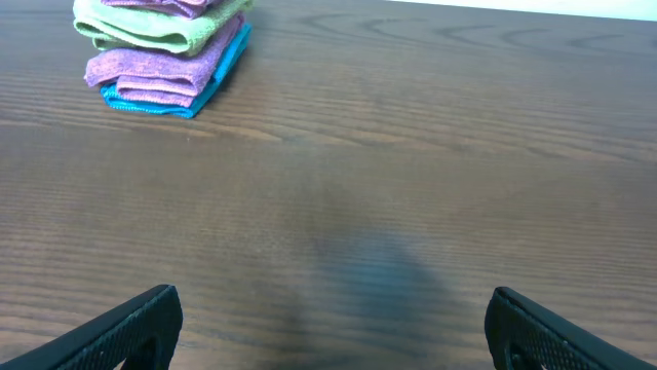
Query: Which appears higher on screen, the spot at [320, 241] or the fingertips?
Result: the spot at [320, 241]
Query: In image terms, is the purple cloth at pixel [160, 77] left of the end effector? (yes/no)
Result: yes
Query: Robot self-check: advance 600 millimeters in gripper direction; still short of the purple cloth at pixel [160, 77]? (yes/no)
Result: no
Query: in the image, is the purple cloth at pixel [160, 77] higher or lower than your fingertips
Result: higher
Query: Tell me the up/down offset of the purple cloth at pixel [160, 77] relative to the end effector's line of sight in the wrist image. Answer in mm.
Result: up by 28 millimeters
